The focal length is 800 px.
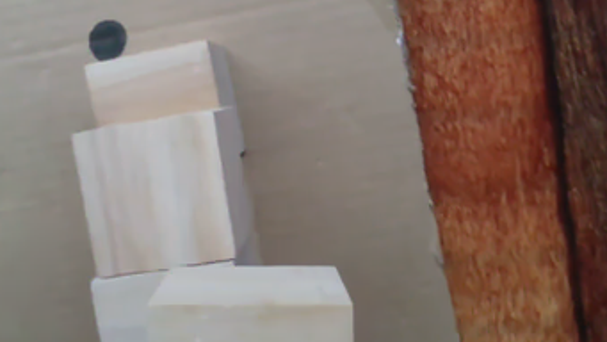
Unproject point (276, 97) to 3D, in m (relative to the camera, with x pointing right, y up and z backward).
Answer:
(-0.014, 0.040, -0.433)

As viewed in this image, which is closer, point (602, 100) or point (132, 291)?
point (132, 291)

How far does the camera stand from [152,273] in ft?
1.075

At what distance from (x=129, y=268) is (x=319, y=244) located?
14.1cm

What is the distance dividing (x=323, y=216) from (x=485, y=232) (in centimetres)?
8.9

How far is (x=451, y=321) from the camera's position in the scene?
1.472 ft

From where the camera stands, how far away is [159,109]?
14.78 inches

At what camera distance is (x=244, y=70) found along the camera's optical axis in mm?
432

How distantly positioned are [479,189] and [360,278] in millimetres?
81

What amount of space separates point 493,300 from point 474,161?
0.256 feet

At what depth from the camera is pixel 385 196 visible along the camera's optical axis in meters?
0.440

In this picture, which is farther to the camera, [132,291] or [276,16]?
[276,16]

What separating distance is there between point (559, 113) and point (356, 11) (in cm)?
12.1

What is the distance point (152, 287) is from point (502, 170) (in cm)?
20.9

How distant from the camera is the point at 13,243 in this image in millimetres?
450

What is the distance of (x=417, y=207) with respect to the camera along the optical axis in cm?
44.1

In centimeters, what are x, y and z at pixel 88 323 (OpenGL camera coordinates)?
(-12.3, -8.7, -45.4)

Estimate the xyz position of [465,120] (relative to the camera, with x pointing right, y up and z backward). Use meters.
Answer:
(0.087, 0.027, -0.439)

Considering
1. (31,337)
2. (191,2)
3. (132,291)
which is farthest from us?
(31,337)

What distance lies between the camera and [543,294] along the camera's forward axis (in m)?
0.449

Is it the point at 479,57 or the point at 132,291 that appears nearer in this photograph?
the point at 132,291

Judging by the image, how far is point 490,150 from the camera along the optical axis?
1.445 ft

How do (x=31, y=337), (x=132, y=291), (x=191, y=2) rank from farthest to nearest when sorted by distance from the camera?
(x=31, y=337), (x=191, y=2), (x=132, y=291)
